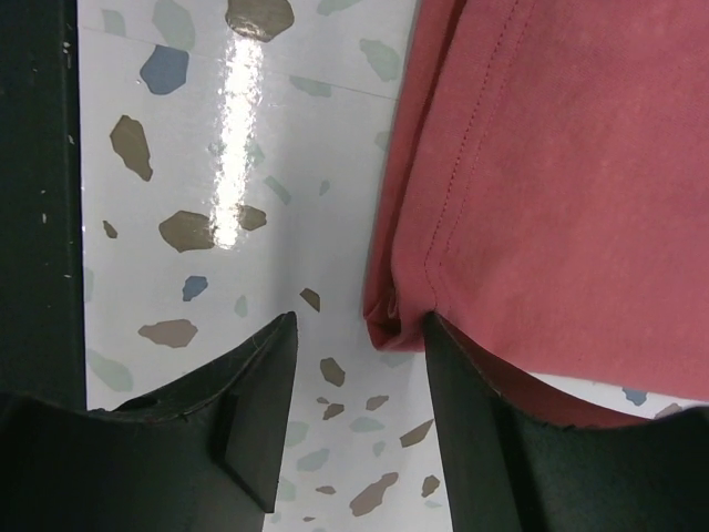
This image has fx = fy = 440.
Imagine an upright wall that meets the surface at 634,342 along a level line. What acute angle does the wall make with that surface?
86°
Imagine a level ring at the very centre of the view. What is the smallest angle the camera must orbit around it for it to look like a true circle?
21°
